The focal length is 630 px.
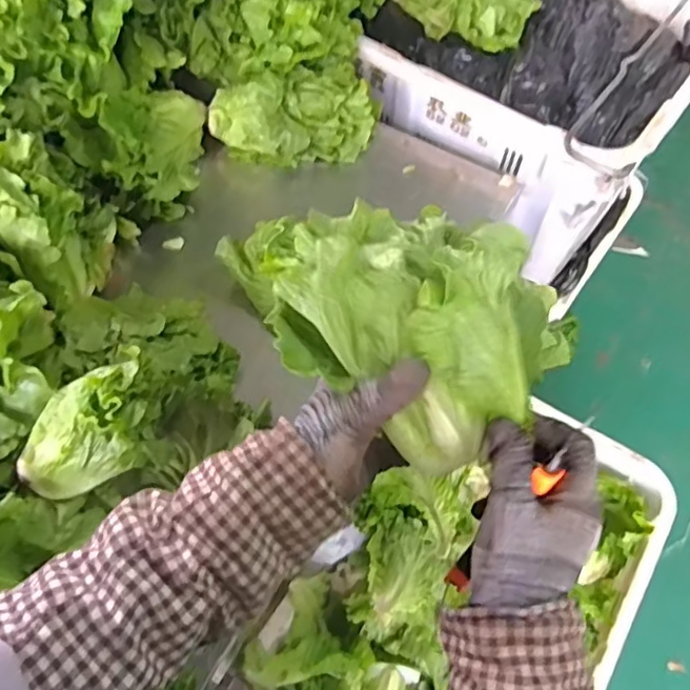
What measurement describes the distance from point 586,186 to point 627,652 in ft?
3.431

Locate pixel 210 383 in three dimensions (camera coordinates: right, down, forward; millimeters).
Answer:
(-133, 38, 623)

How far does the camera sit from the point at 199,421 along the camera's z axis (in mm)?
585

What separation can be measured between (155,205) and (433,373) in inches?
21.13

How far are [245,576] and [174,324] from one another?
0.348 meters

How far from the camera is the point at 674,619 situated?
1.332m

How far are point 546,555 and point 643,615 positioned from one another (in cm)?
125.7

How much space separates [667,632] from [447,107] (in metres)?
1.181

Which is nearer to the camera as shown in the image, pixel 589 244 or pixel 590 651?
pixel 590 651

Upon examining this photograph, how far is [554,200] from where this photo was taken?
89.2cm

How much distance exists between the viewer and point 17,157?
612mm

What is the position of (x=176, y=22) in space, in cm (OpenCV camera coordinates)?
(-21.5, -41.0, 80.4)

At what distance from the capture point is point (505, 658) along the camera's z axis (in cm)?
32.3

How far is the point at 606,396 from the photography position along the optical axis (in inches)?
64.88

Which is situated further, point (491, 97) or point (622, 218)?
point (622, 218)

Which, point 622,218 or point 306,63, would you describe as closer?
point 306,63

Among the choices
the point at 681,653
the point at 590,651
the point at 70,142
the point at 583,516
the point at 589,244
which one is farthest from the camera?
the point at 681,653

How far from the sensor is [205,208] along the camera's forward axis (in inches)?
35.10

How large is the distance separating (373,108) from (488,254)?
561mm

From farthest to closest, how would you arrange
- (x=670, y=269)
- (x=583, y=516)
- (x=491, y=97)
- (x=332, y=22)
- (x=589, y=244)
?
(x=670, y=269) > (x=589, y=244) > (x=491, y=97) > (x=332, y=22) > (x=583, y=516)

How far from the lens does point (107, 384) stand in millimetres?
476

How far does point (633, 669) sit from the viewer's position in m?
1.317

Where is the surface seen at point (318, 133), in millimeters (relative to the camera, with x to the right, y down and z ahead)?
(-35, -280, 830)
